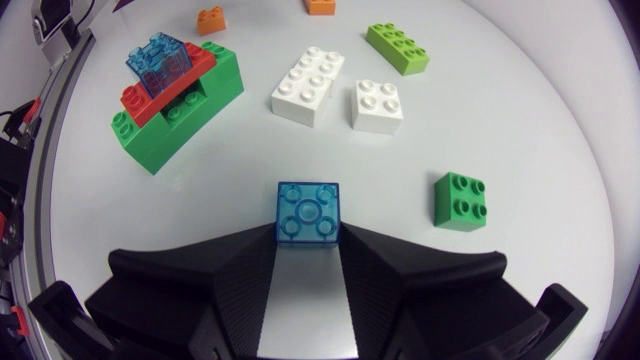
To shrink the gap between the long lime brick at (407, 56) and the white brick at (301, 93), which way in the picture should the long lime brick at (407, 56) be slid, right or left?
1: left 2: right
1
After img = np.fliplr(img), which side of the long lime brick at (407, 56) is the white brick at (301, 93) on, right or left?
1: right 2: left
1
